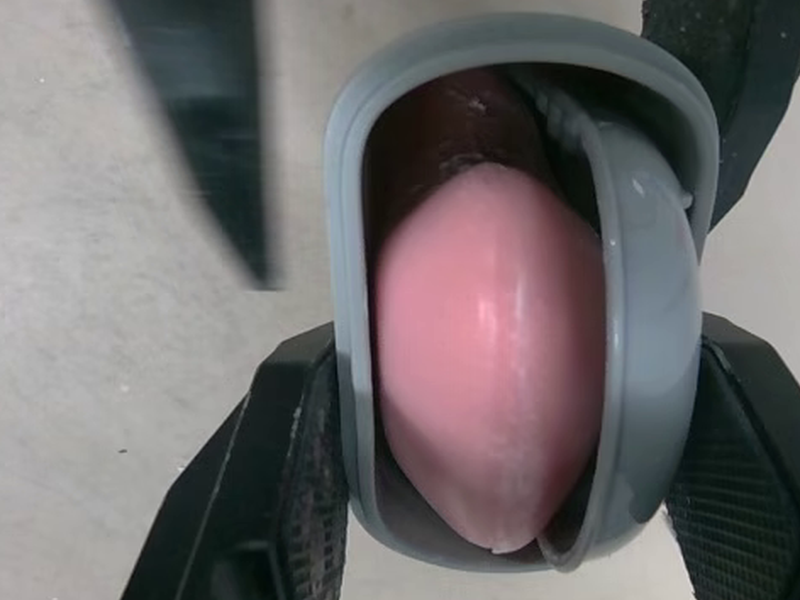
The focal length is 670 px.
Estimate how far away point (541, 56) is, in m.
0.066
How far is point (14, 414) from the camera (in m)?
0.136
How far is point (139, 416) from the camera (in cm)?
14.1
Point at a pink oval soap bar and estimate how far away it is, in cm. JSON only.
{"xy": [490, 275], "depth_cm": 6.3}
